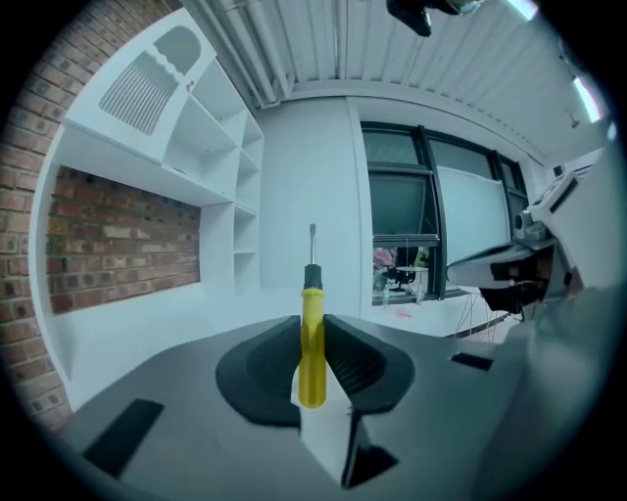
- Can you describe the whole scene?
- A wide-angle view shows a dark gripper holding a screwdriver with a yellow handle, its metal tip pointing up. Behind it is a room with a white shelving unit against a brick wall on the left and dark-framed windows on the right. The ceiling is white with pipes and bright lights, and some machinery is visible at the right edge.
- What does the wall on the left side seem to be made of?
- Reddish-brown brick
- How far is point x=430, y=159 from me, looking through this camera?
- 1.26 m
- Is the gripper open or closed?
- The gripper is closed around a yellow-handled screwdriver.
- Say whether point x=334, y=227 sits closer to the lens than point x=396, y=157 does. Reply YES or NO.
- YES
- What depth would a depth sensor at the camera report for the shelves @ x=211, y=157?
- 0.64 m
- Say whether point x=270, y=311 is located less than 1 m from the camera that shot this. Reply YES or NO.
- YES
